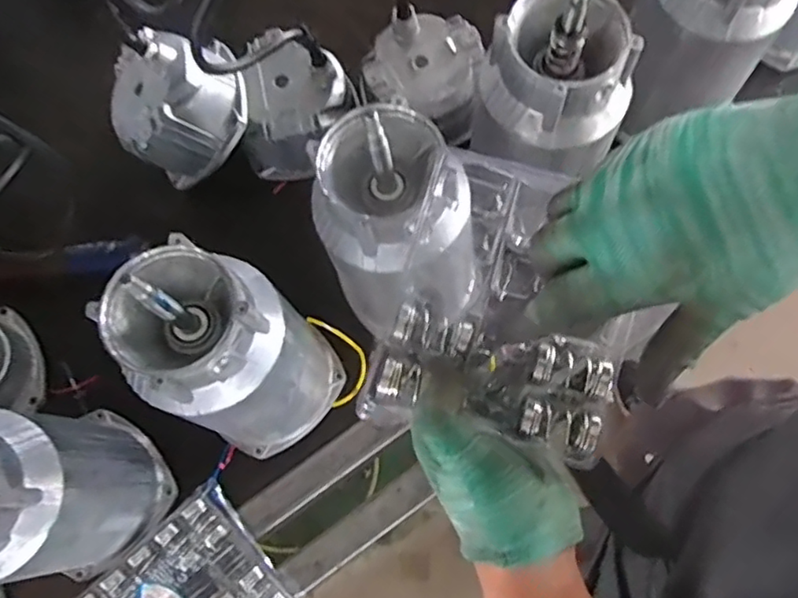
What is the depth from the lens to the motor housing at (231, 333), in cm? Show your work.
Edges: (127, 260), (301, 439)
Physical span across the view ~ 19.7 cm
Apparent span = sqrt((301 - 127)**2 + (439 - 260)**2) = 250 px
Focal length ~ 600 px
Depth = focal length * physical span / apparent span = 600 * 19.7 / 250 = 47.3 cm
